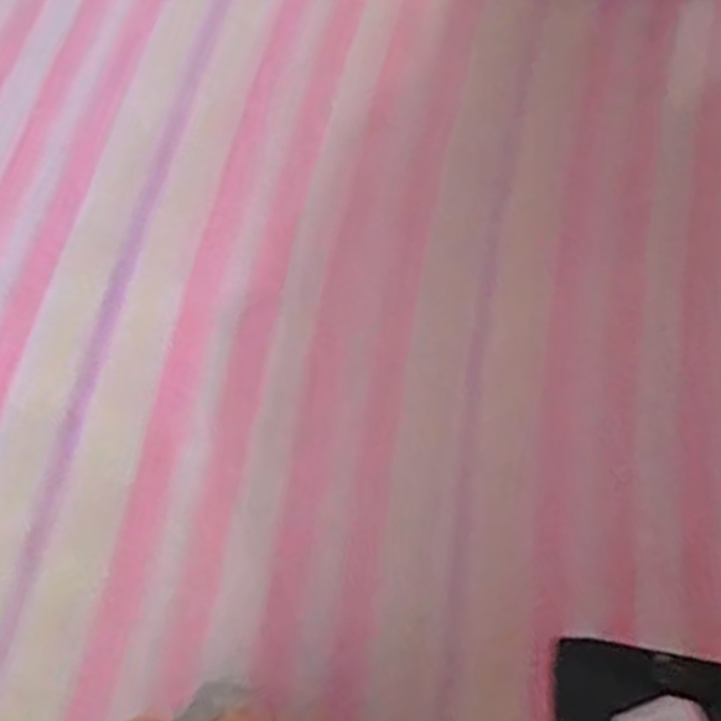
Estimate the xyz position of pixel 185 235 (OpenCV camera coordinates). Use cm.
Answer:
(-9.7, -7.1, 47.7)

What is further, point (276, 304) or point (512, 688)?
point (276, 304)

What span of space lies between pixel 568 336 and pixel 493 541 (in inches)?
4.34

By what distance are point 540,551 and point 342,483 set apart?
0.333 ft

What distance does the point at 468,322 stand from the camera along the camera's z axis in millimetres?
446

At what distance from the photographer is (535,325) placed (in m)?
0.443

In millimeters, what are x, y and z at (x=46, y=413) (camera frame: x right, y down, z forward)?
(-155, 23, 446)

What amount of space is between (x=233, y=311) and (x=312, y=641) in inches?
6.47

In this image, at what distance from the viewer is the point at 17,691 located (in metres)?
0.395

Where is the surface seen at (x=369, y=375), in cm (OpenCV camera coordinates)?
(0.6, 0.7, 44.5)

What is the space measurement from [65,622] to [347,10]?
0.367m

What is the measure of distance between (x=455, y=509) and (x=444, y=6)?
11.82 inches

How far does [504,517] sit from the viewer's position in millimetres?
425

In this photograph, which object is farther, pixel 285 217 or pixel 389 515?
pixel 285 217

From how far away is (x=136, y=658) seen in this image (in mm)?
397

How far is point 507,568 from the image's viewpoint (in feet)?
1.367

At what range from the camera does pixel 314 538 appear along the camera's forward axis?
42.5cm

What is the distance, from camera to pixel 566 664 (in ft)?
0.902

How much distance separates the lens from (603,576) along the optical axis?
0.409 metres

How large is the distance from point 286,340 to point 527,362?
12.6 centimetres

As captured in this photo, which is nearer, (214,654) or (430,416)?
(214,654)
